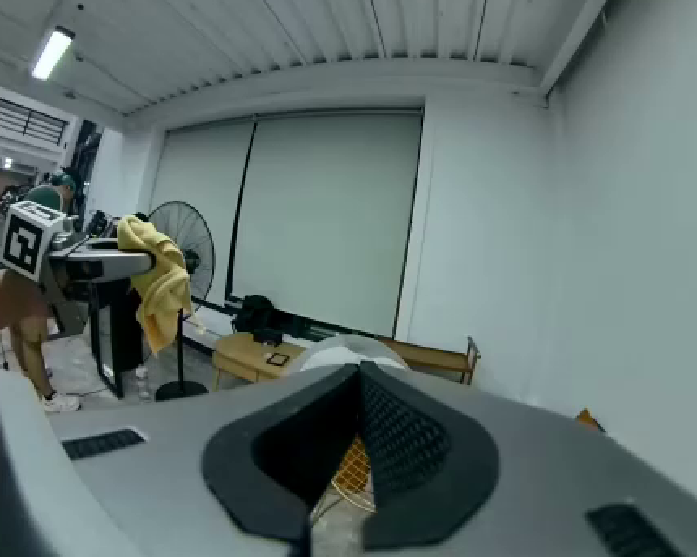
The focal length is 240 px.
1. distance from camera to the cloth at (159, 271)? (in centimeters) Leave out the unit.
26.6
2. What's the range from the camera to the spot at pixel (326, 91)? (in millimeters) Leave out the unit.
1826
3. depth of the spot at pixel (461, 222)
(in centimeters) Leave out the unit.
163.0
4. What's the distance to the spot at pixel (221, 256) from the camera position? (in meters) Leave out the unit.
2.586
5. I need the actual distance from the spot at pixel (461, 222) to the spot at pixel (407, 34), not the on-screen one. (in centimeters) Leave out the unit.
150.1
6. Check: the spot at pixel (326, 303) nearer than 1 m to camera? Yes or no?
no
